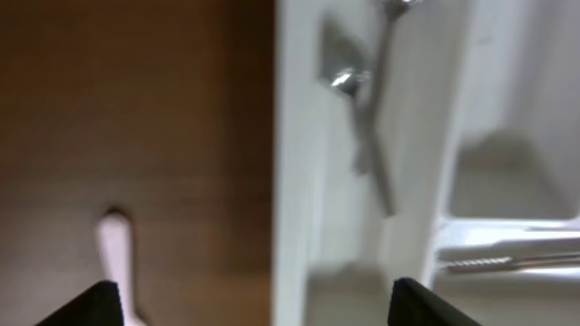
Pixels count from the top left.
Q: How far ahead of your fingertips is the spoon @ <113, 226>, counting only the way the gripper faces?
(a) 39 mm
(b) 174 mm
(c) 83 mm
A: (b) 174 mm
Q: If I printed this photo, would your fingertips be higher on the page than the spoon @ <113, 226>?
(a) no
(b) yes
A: (a) no
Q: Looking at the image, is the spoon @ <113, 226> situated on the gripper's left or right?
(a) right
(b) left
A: (b) left
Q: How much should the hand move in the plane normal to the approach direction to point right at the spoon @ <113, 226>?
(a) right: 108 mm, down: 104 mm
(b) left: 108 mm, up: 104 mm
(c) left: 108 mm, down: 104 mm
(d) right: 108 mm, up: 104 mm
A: (c) left: 108 mm, down: 104 mm
